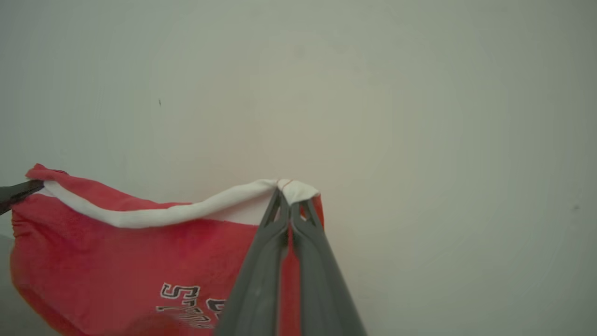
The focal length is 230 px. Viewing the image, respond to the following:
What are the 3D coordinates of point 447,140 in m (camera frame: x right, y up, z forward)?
(0.191, 0.058, 0.290)

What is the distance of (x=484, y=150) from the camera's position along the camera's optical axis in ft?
0.939

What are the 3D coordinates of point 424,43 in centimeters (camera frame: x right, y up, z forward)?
(15.4, 17.5, 27.6)

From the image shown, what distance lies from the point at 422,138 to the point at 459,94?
0.219 ft

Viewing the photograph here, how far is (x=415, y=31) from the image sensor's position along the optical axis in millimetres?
277

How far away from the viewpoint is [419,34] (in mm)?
277

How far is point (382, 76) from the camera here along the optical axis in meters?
0.298

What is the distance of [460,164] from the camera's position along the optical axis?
299 mm

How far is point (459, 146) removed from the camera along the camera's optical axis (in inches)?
11.34

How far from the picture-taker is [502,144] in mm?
284

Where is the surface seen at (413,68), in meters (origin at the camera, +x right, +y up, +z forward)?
(0.146, 0.148, 0.286)

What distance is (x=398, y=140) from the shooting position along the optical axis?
31.0 centimetres

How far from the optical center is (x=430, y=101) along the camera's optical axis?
0.941ft
